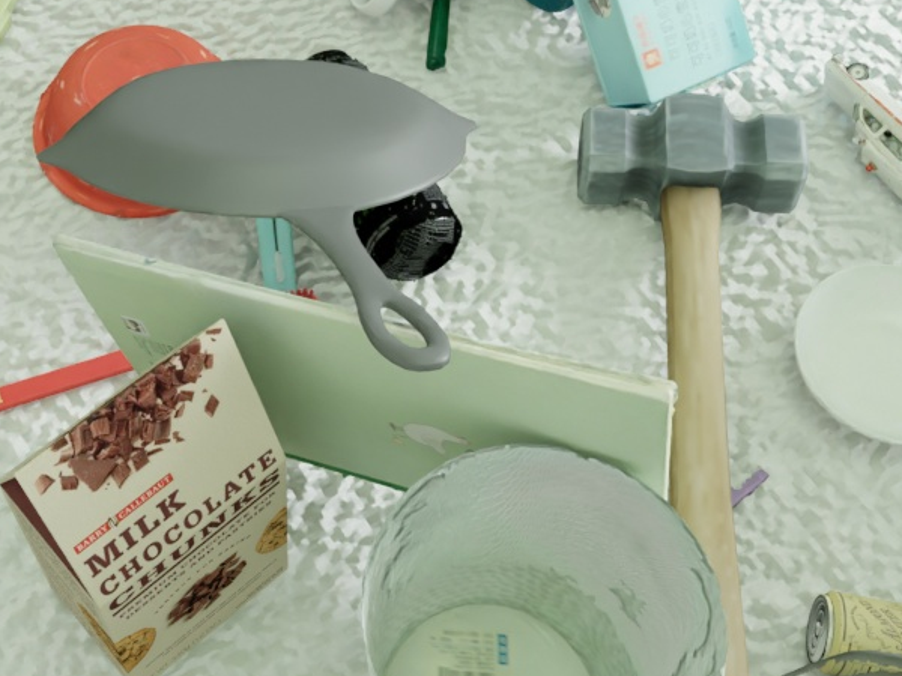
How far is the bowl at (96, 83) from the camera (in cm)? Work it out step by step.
Edges: (154, 25), (97, 212)
True size ≈ 11.2 cm
Apparent size = √((154 - 97)² + (212 - 25)²) = 195 px
Focal length ≈ 1380 px
Distance = focal length · true size / apparent size = 1380 · 11.2 / 195 = 79.3 cm
